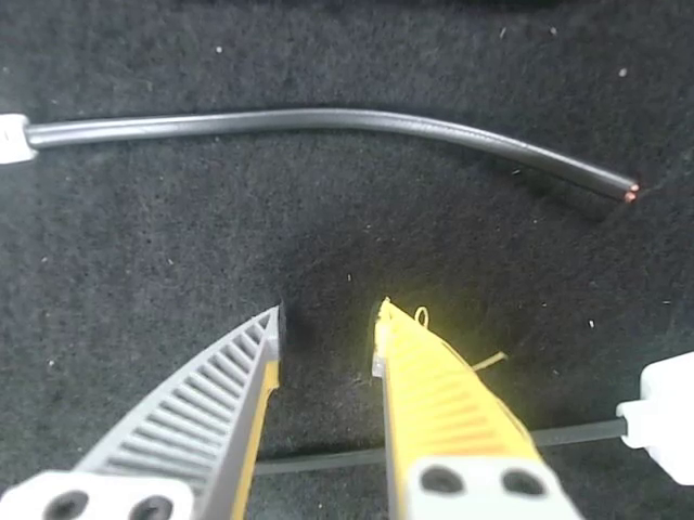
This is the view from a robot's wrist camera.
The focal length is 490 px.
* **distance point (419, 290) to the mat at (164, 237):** 64 mm
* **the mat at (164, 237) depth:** 119 mm
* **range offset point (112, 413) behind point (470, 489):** 62 mm
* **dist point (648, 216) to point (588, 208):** 16 mm
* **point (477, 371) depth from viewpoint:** 132 mm
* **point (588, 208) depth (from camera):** 122 mm
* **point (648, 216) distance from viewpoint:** 123 mm
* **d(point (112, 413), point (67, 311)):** 30 mm
